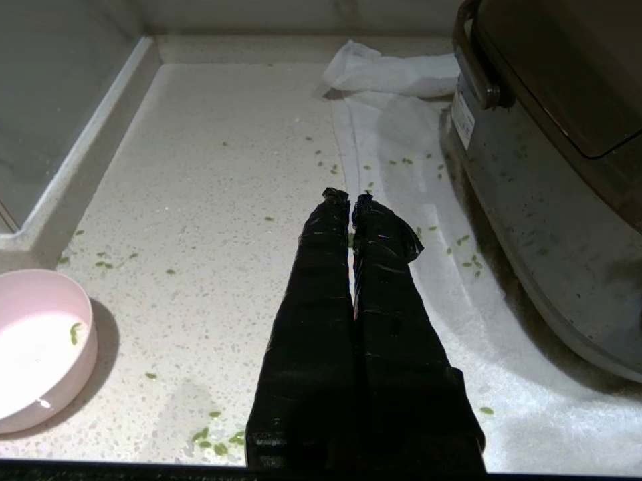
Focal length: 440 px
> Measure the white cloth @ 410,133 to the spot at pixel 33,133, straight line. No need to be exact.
About 35 cm
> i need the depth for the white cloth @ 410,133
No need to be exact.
About 47 cm
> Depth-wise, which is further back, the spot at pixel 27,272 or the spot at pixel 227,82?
The spot at pixel 227,82
